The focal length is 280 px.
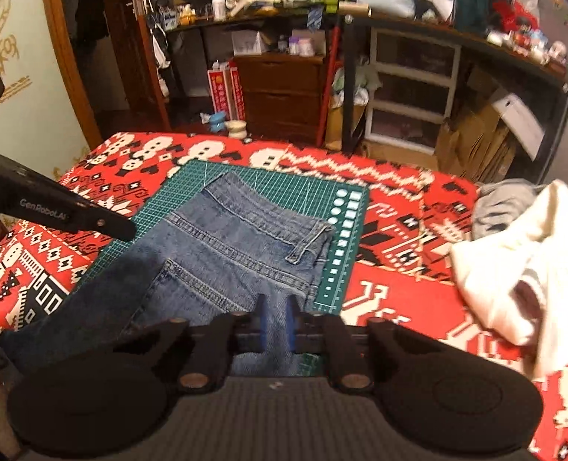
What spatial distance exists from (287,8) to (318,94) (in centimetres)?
45.9

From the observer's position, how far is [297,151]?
443 millimetres

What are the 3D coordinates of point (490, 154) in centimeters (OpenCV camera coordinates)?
(87.3, -32.2, 88.9)

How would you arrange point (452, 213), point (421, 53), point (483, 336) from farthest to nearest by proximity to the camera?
1. point (421, 53)
2. point (452, 213)
3. point (483, 336)

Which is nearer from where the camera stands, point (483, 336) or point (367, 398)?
point (367, 398)

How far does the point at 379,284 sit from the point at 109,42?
2.88 meters

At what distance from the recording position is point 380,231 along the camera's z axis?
307mm

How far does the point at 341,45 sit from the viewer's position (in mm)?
976

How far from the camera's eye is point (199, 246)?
270 millimetres

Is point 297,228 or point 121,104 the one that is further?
point 121,104

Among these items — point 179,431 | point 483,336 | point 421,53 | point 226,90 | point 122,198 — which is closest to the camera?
point 179,431

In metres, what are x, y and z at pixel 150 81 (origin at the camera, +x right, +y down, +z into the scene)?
(-0.842, -0.957, 1.420)

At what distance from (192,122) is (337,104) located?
42.57 inches

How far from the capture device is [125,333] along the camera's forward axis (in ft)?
0.71

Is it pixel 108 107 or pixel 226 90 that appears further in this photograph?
pixel 108 107

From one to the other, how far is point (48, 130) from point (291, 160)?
1330 millimetres

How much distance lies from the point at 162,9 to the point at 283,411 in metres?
1.98

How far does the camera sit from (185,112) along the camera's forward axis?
1.85 meters

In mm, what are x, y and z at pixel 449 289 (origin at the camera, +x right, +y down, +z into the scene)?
(172, 61, 243)

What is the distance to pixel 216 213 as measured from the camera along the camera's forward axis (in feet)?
0.99

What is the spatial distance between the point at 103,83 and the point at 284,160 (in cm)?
288.5

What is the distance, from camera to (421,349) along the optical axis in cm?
6.6

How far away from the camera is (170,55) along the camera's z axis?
1362 mm
